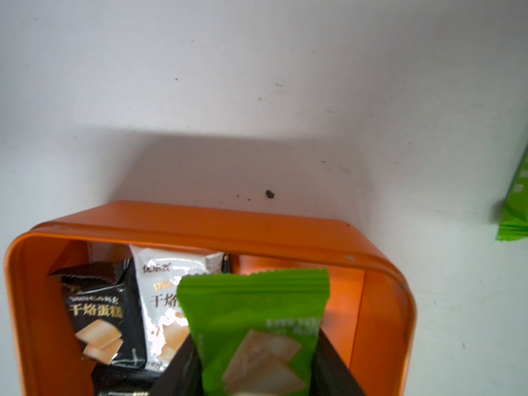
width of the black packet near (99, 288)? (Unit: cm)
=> About 4.2cm
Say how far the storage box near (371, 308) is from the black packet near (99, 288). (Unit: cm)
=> About 15.8cm
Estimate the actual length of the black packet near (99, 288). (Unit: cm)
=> About 6.1cm
